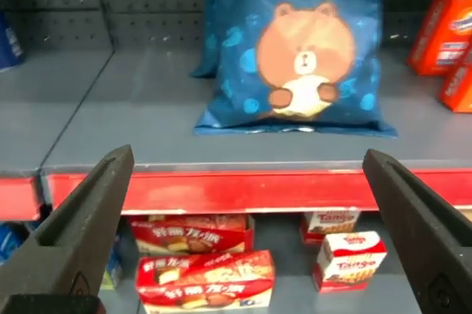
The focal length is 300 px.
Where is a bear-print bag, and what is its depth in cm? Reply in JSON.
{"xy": [299, 74], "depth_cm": 26.8}
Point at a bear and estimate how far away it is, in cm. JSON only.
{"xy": [307, 41], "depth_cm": 26.0}
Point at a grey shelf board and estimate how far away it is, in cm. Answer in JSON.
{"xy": [4, 110], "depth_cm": 36.1}
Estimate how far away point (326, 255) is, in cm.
56.0
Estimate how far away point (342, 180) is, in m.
0.276
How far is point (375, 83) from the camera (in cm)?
28.0
